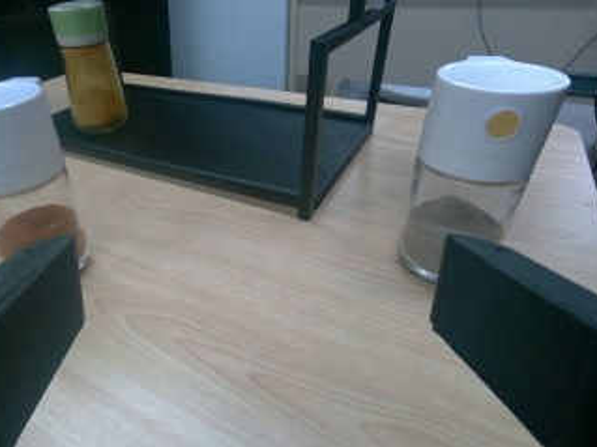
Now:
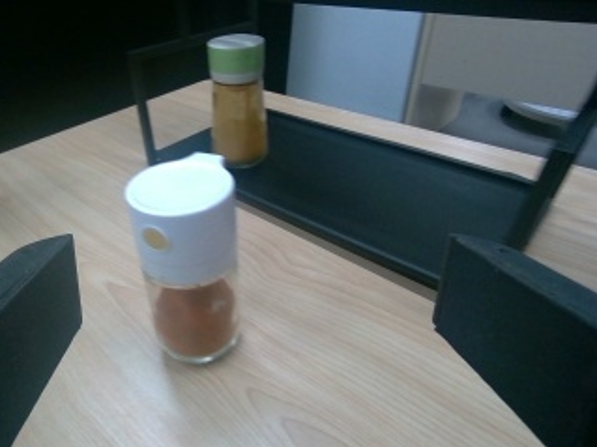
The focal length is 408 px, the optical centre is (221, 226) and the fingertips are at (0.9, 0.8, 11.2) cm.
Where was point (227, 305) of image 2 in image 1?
[67, 223]
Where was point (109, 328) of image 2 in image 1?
out of view
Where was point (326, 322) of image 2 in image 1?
[175, 239]
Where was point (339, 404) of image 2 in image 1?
[184, 295]
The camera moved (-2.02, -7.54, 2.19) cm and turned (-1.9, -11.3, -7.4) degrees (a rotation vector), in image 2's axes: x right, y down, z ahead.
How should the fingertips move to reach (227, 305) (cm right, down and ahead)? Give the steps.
In image 1: (67, 223)
Lens distortion: small
With the camera's turn undone = (67, 223) rotated by (1.9, 11.3, 7.4) degrees = (156, 196)
Shift in y = 196 - 305 = -109 px
Pixels from centre = 196 - 226 = -30 px
Depth = (focal length * move down - pixels from centre * move ahead) / shift = (408 * (-7.54) - (-30) * 2.19) / (-109) = (-3076.32 - (-65.7)) / (-109) = -3010.62 / (-109) = 27.6 cm
Right of the camera = (x - centre x) * depth / focal length = (227 - 221) * 27.6 / 408 = 0.4 cm
Down from the camera = (y - centre y) * depth / focal length = (305 - 226) * 27.6 / 408 = 5.3 cm
Offset = (right, down, depth) - fingertips = (0.4, 5.3, 27.6) - (0.9, 0.8, 11.2) = (-0.5, 4.5, 16.4) cm
Between the fingers? no
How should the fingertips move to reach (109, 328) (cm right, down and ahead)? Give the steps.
In image 1: out of view, so can't triangulate
Depth by eye: about 32.0 cm
Right of the camera = (x - centre x) * depth / focal length = (109 - 221) * 32.0 / 408 = -8.8 cm
Down from the camera = (y - centre y) * depth / focal length = (328 - 226) * 32.0 / 408 = 8.0 cm
Offset = (right, down, depth) - fingertips = (-8.8, 8.0, 32.0) - (0.9, 0.8, 11.2) = (-9.7, 7.2, 20.8) cm
Between the fingers? no
